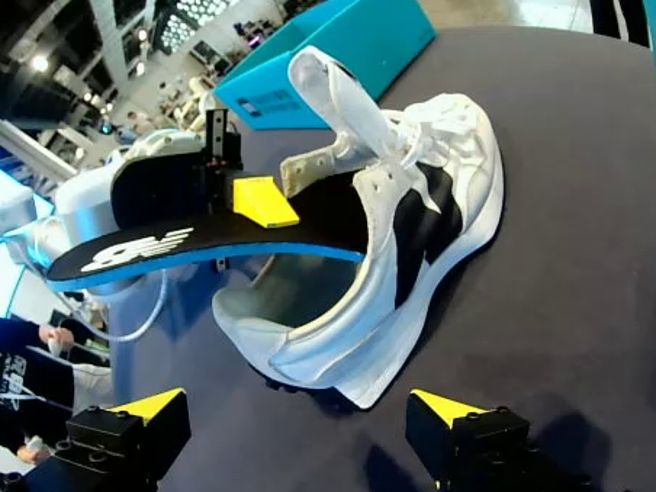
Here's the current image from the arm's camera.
- So how far away from us is the point at x=526, y=304 in this picture? Round it. Tell me briefly.
- Depth: 17 cm.
- So how far away from us is the point at x=180, y=288 in this picture? Round it. Tell me briefly.
- Depth: 47 cm.
- So how far away from us is the point at x=118, y=66 in this picture? Round it. Tell me briefly.
- Depth: 484 cm.
- So how far away from us is the point at x=89, y=128 in this picture? Round it. Tell me briefly.
- Depth: 496 cm.
